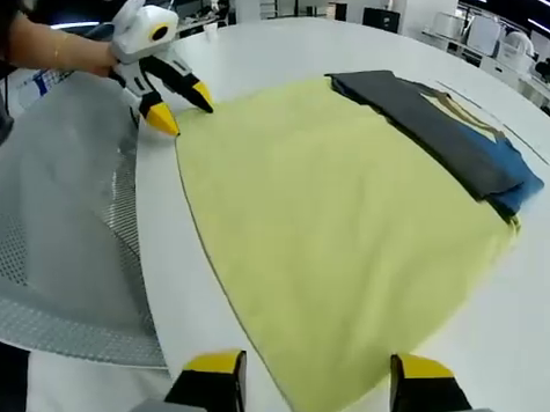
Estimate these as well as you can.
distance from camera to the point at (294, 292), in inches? I'd say 5.3 inches.
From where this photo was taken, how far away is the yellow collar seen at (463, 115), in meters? I'd estimate 0.280 meters.
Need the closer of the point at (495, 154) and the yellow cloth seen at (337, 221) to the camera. The yellow cloth seen at (337, 221) is the nearer one.
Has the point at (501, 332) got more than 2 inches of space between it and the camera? Yes
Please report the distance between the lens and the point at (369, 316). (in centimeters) I'd say 11.9 centimeters.
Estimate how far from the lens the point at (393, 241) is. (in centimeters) About 15.0 centimeters from the camera.
